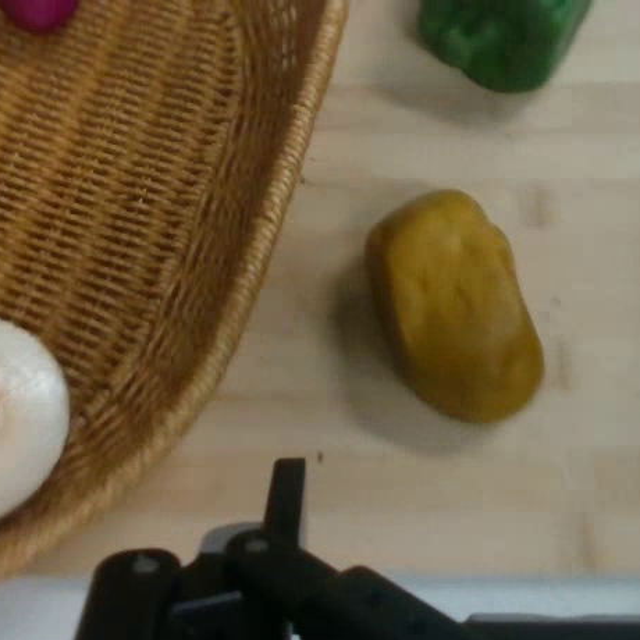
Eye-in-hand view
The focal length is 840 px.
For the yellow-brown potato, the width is 2.1 in.
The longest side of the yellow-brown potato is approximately 3.6 in.
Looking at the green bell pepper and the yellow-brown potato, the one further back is the green bell pepper.
